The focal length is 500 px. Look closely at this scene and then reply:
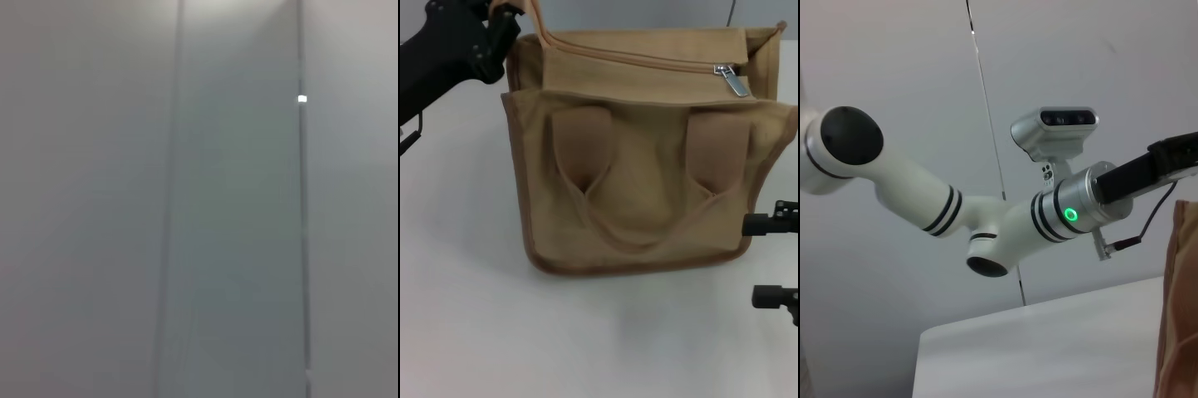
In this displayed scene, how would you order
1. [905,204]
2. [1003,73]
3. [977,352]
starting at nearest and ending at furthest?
[905,204] → [977,352] → [1003,73]

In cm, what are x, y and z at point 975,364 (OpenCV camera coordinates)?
(-3.4, 24.2, 73.6)

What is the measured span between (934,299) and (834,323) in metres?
0.188

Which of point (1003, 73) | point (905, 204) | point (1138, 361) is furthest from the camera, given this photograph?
point (1003, 73)

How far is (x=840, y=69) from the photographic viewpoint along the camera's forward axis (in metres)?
0.861

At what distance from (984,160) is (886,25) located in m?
0.282

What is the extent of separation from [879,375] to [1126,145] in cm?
62.7

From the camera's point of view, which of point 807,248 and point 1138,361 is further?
point 807,248

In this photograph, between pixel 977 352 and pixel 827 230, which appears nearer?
pixel 977 352

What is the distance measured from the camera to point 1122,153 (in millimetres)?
917

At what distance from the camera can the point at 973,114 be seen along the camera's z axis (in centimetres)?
88.7

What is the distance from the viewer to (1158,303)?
0.826 m

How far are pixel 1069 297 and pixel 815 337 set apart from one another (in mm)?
473

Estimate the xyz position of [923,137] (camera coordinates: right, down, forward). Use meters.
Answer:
(-0.132, -0.109, 0.885)

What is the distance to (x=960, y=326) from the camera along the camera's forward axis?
2.938ft

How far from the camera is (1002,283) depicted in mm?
943

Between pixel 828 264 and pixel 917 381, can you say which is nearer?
pixel 917 381

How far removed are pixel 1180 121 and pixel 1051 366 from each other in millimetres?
507

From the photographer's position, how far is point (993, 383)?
669mm

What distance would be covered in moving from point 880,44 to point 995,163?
282 millimetres

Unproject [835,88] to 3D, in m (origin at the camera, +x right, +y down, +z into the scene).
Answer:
(-0.280, -0.189, 0.864)

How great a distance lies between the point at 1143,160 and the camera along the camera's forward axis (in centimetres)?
42.0

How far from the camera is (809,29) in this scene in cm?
85.0
